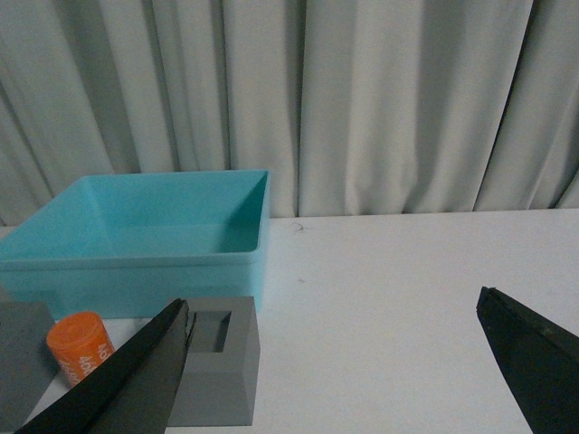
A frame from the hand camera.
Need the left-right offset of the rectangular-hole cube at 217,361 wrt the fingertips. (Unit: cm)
6.8 to the left
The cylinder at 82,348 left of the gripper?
yes
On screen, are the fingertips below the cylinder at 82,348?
no
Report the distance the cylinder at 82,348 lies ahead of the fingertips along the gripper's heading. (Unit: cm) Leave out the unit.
13.9
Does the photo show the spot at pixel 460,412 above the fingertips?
no
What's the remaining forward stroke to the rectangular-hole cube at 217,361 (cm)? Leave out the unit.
12.3
